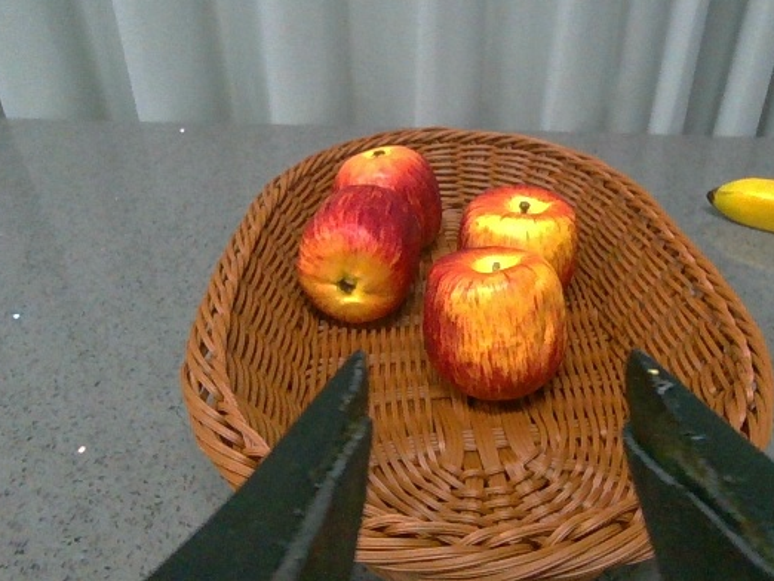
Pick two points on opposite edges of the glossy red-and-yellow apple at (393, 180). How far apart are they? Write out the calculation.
Physical span ≈ 6.7 cm
Opposite edges: (355, 155), (441, 212)
Span in pixels = sqrt((441 - 355)^2 + (212 - 155)^2) = 103 px
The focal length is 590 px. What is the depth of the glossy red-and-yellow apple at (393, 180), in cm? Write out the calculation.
Distance from the camera = focal length * physical span / span in pixels = 590 * 6.7 / 103 = 38.4 cm
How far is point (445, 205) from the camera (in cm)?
44.9
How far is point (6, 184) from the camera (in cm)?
51.4
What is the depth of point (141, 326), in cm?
34.7
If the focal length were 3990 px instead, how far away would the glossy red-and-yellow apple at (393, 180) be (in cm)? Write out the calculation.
Distance from the camera = focal length * physical span / span in pixels = 3990 * 6.7 / 103 = 259.5 cm
